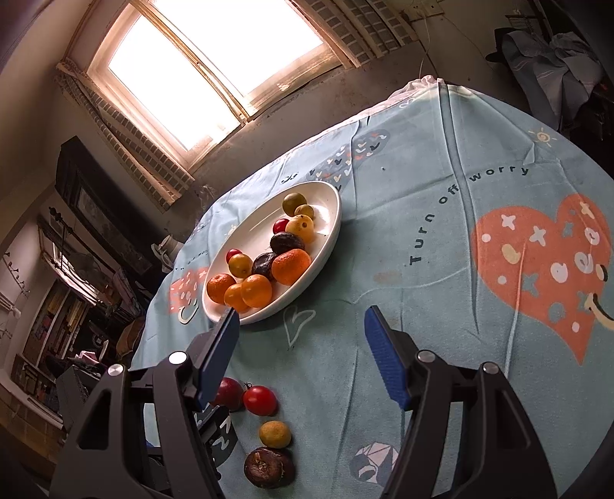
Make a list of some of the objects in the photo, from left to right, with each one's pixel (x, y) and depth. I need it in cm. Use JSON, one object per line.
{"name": "orange tangerine", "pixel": [216, 287], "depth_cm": 31.7}
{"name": "orange tangerine", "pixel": [232, 298], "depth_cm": 28.5}
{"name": "small yellow fruit", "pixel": [240, 265], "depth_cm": 33.0}
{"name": "white oval plate", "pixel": [252, 237], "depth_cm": 42.2}
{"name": "orange tangerine", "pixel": [256, 291], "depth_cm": 26.7}
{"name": "red tomato", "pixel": [260, 400], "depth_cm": 17.8}
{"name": "green fruit", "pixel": [262, 265], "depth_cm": 29.9}
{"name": "small yellow fruit", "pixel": [277, 434], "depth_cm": 14.8}
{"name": "red tomato", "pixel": [279, 225], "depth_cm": 34.6}
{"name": "green fruit", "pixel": [281, 242], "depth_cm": 28.2}
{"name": "orange tangerine", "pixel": [287, 268], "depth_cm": 24.9}
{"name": "green fruit", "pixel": [292, 200], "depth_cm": 35.7}
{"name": "small yellow fruit", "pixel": [302, 226], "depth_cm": 30.0}
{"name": "small yellow fruit", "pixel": [306, 210], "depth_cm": 33.5}

